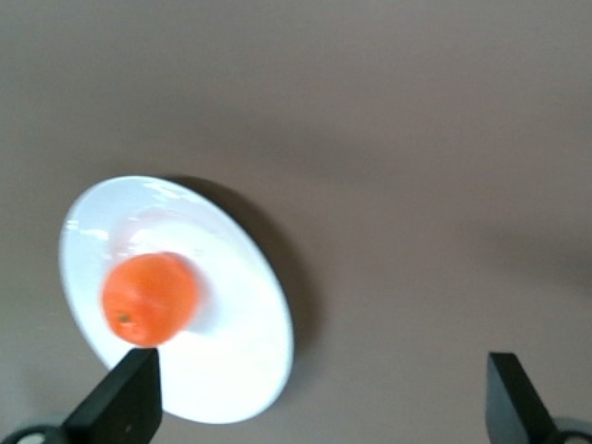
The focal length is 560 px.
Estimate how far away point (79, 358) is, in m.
0.567
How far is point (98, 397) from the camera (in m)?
0.122
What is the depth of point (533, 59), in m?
0.320
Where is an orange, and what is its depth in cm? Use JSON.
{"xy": [149, 300], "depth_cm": 42.2}
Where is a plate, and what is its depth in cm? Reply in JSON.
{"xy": [240, 354], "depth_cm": 46.6}
